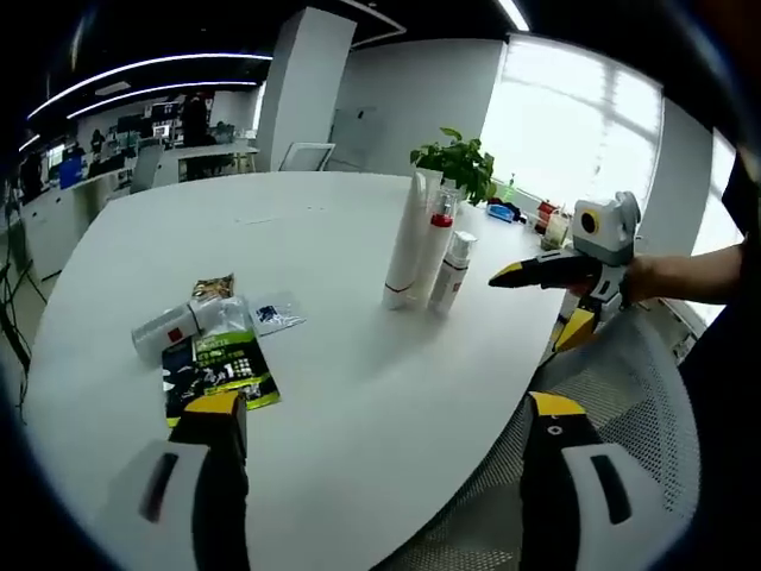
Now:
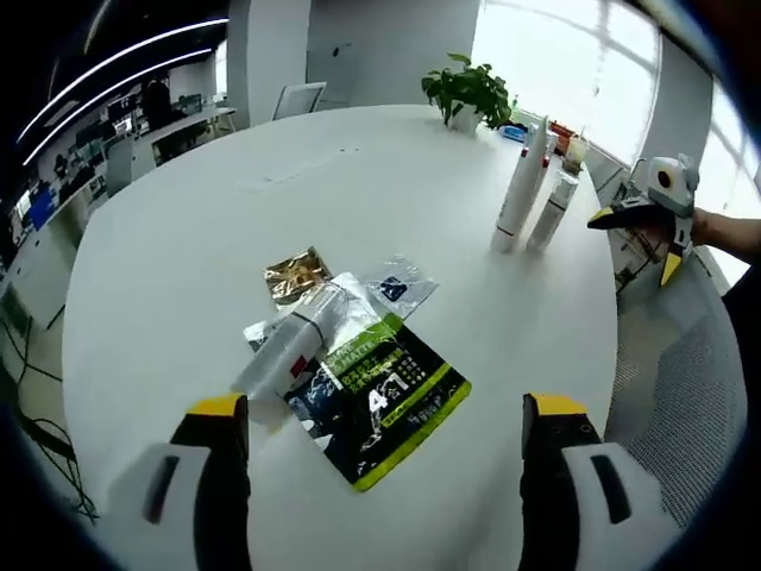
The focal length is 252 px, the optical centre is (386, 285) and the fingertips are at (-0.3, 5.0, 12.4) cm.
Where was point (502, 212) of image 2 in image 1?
[391, 269]
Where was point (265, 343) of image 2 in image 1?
[163, 315]
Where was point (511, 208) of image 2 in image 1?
[395, 265]
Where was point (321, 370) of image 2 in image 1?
[190, 345]
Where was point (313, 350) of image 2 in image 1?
[190, 331]
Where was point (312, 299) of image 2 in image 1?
[206, 302]
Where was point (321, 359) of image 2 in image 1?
[194, 339]
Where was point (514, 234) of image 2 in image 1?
[402, 292]
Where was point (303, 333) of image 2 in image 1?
[185, 316]
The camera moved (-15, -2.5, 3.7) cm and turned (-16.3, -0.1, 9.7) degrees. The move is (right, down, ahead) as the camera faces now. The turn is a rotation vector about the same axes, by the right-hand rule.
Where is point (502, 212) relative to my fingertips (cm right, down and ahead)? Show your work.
In image 1: (391, 269)
Lens distortion: too large to triangulate
Depth: about 27.4 cm
Right of the camera: about 14.2 cm
Down from the camera: about -8.8 cm
From the fingertips = (right, down, depth) - fingertips = (14.2, -8.8, 27.4) - (-0.3, 5.0, 12.4) = (14.5, -13.8, 15.0) cm
Between the fingers? no
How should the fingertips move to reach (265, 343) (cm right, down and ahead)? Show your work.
In image 1: (163, 315)
Lens distortion: too large to triangulate
Depth: about 16.1 cm
Right of the camera: about -8.5 cm
Down from the camera: about 4.1 cm
From the fingertips = (right, down, depth) - fingertips = (-8.5, 4.1, 16.1) - (-0.3, 5.0, 12.4) = (-8.2, -0.9, 3.7) cm
Between the fingers? no
